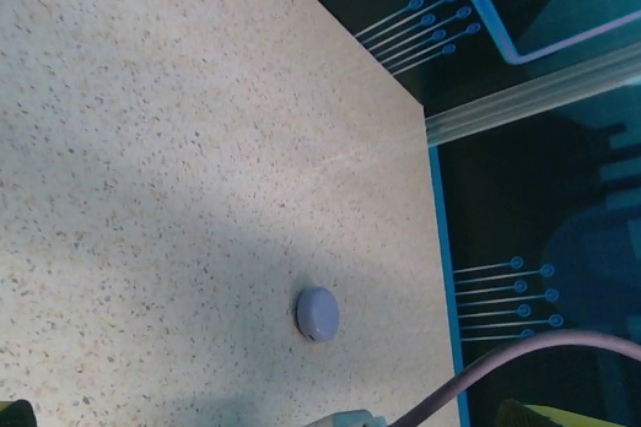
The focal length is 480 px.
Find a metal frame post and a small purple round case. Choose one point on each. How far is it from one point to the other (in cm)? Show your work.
Metal frame post: at (529, 95), depth ~ 73.1 cm
Small purple round case: at (317, 313), depth ~ 41.2 cm
Offset in the image plane ~ 47.2 cm
Depth offset = 73.1 - 41.2 = 31.9 cm
Distance = sqrt(offset in the image plane**2 + depth offset**2) = sqrt(47.2**2 + 31.9**2) = 57.0 cm
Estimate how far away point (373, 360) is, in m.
0.514
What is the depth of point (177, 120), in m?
0.353
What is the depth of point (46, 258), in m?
0.258
